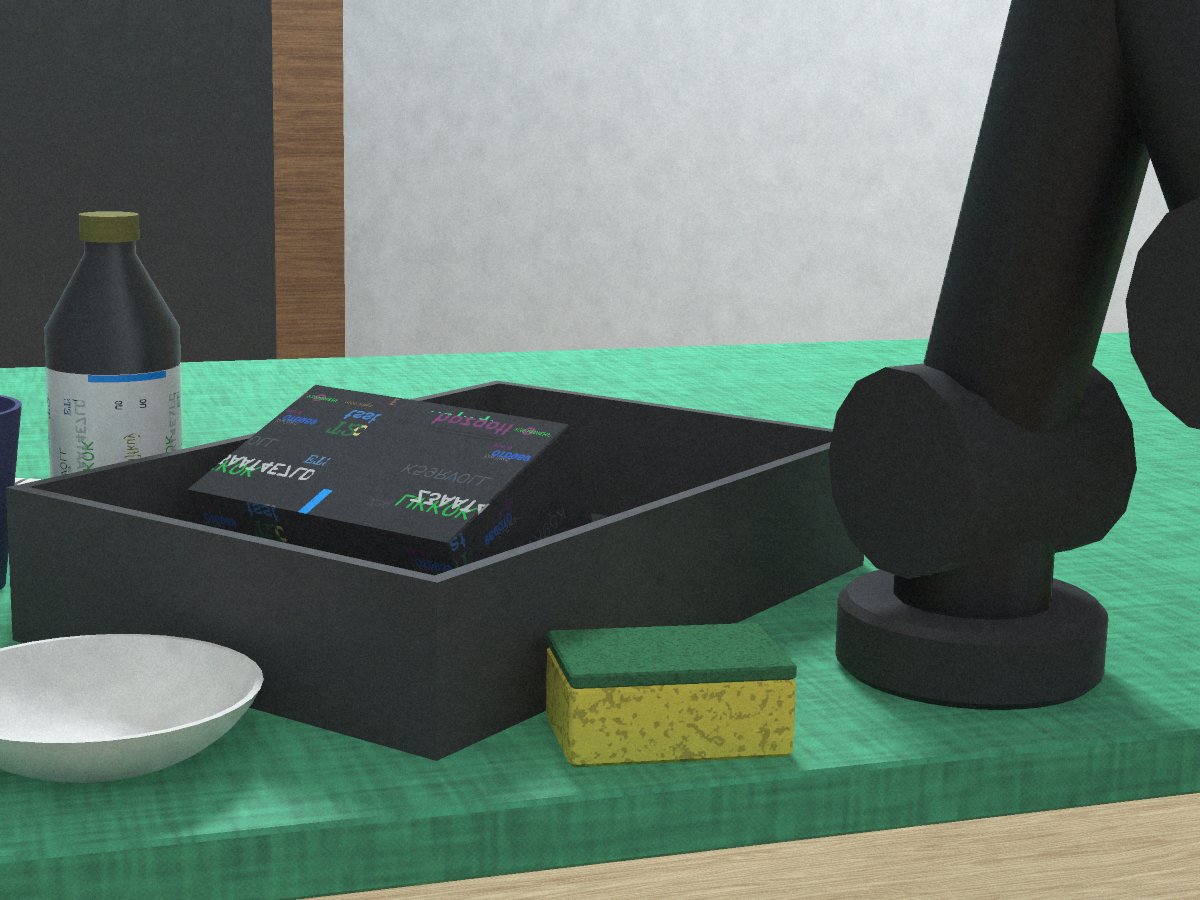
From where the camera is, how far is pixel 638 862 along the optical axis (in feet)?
7.817

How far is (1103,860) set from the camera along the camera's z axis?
241.7 cm

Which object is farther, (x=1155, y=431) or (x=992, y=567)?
(x=1155, y=431)

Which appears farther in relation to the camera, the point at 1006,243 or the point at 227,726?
the point at 1006,243

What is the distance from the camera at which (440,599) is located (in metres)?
0.776

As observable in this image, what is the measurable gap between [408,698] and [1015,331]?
0.987 feet

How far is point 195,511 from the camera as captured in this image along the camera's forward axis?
1010 mm

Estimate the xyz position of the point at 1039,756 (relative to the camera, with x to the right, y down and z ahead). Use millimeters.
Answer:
(185, 129, 819)

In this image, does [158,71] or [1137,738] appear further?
[158,71]

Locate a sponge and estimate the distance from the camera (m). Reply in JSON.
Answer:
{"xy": [669, 694], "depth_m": 0.784}

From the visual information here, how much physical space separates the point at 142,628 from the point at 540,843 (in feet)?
0.760

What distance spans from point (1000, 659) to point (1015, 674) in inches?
0.40

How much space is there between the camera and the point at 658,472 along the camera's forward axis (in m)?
1.156

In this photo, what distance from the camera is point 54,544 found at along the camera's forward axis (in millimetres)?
902

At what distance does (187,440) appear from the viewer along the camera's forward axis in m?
1.387

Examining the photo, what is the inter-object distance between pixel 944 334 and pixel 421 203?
13.363 ft

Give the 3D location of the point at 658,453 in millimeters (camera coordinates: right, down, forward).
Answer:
(35, 2, 1154)

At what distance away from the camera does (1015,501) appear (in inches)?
33.47
